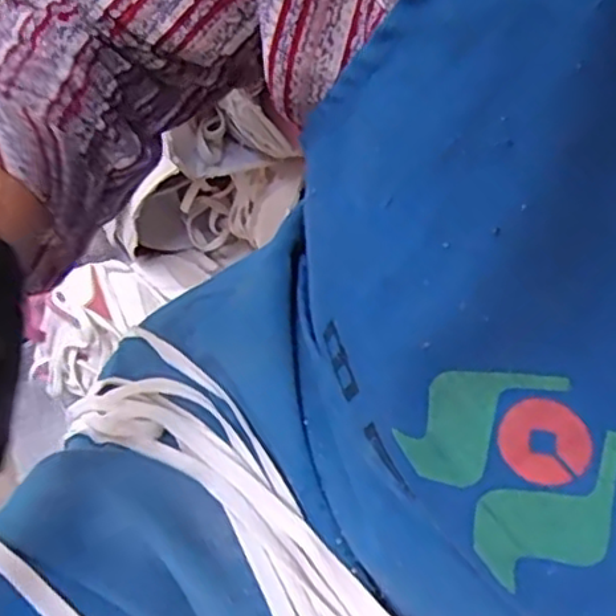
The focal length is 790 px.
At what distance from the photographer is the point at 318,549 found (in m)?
0.33

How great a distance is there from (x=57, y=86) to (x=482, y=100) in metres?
0.18

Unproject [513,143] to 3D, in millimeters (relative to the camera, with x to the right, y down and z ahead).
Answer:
(53, -43, 205)

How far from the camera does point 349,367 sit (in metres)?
0.29

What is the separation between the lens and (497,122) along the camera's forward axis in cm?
20.6

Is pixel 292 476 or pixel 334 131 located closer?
pixel 334 131

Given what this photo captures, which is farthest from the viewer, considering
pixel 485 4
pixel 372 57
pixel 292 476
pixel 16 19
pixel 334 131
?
pixel 292 476

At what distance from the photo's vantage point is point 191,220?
0.78 meters

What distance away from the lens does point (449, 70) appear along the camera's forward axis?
0.690 ft

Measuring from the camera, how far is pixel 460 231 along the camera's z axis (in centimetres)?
22.5

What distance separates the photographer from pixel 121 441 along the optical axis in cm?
37.2

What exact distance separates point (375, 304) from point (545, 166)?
0.266ft

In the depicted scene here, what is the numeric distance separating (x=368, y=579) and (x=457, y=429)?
0.10 m

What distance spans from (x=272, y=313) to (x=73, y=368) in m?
0.43

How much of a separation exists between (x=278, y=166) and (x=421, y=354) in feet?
1.50

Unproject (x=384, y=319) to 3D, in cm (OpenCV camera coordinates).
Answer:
(2.5, 0.4, 26.3)

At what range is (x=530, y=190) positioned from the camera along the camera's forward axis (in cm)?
20.7

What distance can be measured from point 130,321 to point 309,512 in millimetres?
467

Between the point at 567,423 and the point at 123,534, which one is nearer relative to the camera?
the point at 567,423

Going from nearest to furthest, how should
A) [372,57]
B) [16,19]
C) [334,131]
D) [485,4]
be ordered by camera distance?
[485,4], [372,57], [334,131], [16,19]

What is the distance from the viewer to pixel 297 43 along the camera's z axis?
25.0cm

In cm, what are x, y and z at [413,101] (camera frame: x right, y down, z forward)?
(3.0, -5.9, 22.3)

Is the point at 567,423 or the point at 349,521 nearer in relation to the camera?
the point at 567,423
